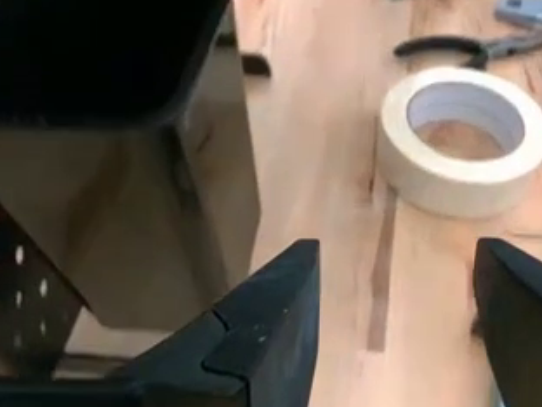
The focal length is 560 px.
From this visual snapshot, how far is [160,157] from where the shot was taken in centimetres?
16.1

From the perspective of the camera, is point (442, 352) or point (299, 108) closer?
point (442, 352)

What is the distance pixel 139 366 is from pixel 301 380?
0.101ft

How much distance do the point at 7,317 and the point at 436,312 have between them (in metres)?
0.214

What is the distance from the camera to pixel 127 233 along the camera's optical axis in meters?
0.198

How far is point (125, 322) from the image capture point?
0.853 ft

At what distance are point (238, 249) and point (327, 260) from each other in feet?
0.369

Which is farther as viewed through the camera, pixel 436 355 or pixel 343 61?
pixel 343 61

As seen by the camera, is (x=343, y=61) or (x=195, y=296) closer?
(x=195, y=296)

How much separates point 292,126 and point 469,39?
0.191m

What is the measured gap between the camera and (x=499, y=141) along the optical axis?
15.56 inches

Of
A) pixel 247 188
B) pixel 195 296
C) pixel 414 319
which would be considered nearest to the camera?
pixel 195 296

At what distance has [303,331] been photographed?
8.6cm

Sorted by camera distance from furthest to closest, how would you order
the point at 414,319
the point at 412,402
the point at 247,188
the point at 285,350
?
the point at 414,319 → the point at 412,402 → the point at 247,188 → the point at 285,350

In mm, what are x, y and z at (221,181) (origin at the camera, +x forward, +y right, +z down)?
(210, -17, -8)

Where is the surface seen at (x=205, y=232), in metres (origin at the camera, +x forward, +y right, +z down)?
(0.198, -0.021, 0.010)

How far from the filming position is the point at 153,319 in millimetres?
253

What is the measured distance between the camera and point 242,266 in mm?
256

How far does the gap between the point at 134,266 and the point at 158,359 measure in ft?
0.508

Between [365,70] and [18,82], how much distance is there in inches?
12.35

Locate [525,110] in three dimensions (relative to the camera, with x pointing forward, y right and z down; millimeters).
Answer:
(368, 177, -64)

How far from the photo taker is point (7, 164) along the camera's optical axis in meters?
0.173

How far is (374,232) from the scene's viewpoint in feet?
1.169
